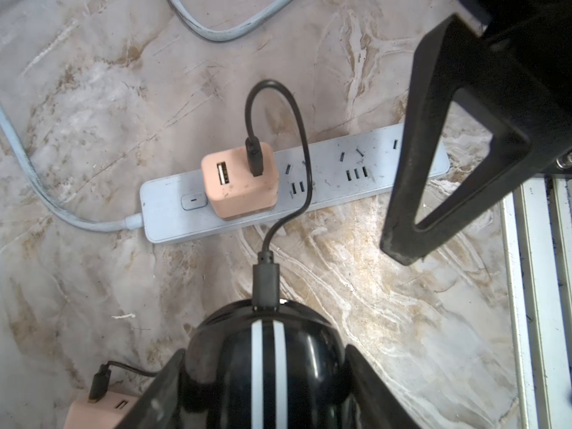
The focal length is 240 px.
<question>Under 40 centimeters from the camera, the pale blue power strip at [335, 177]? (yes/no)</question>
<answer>Yes</answer>
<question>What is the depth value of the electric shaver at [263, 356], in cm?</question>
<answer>Approximately 6.7 centimeters</answer>
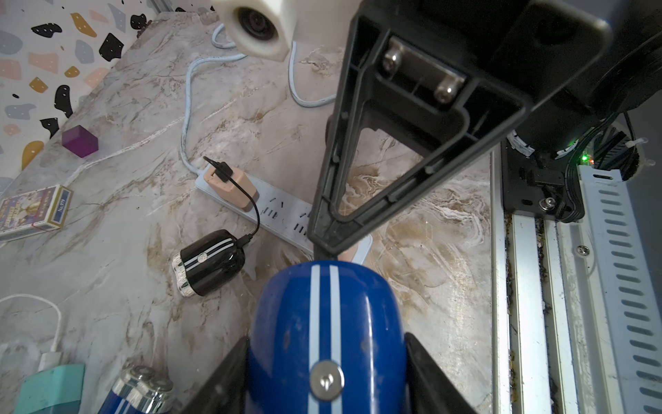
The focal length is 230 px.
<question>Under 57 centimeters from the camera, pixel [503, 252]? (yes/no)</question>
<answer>Yes</answer>
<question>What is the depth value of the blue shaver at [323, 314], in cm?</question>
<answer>Approximately 7.5 centimeters</answer>
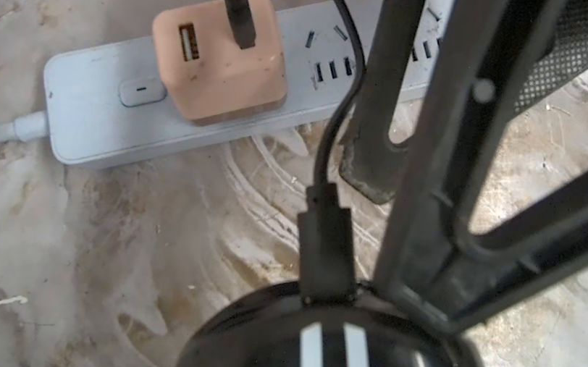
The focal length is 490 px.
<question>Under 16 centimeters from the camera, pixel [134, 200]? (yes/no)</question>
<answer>No</answer>
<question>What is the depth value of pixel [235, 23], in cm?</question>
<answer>Approximately 14.4 centimeters</answer>
